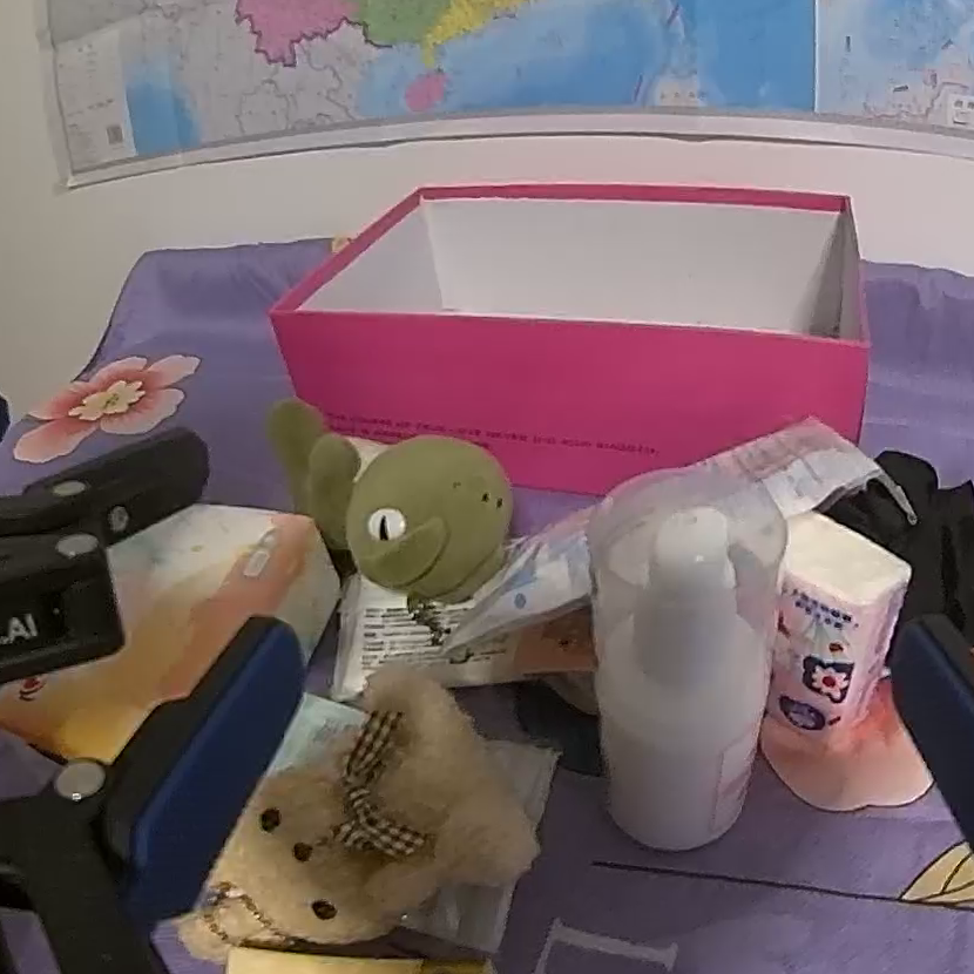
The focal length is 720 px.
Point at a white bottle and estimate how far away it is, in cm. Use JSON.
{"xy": [683, 575], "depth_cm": 14.2}
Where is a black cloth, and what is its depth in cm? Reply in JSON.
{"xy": [971, 575], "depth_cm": 22.7}
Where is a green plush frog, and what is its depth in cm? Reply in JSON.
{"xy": [423, 516], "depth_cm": 24.6}
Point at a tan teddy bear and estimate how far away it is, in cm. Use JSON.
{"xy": [338, 845], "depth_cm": 15.3}
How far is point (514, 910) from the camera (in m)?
0.18
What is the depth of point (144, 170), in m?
0.60
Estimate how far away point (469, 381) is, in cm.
32.9
